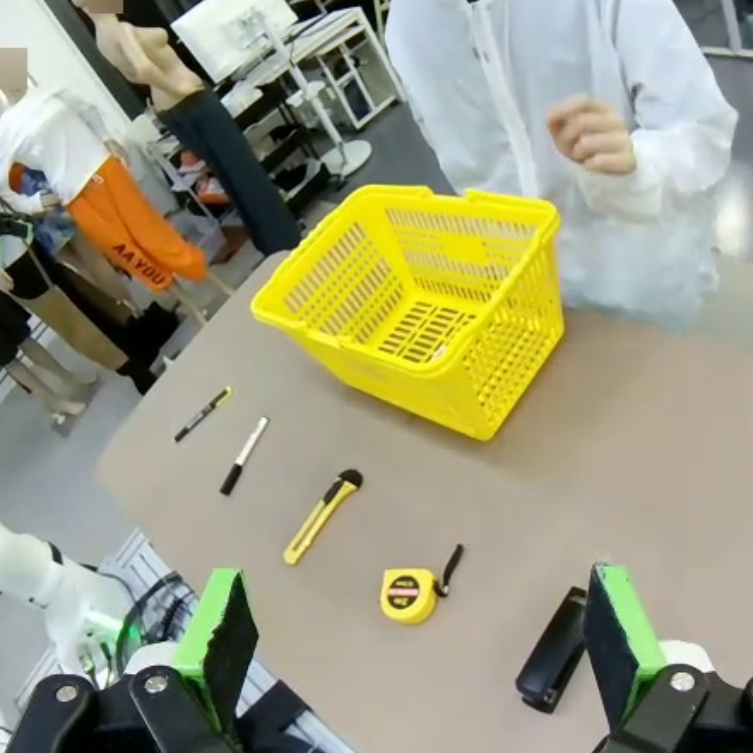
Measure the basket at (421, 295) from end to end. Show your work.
True size ≈ 29.9 cm
Endpoints: (359, 388), (492, 195)
Size in pixels = √((492 - 359)² + (388 - 195)²) = 234 px
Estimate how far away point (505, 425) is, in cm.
74.8
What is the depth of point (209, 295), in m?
3.23
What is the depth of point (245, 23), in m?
2.56
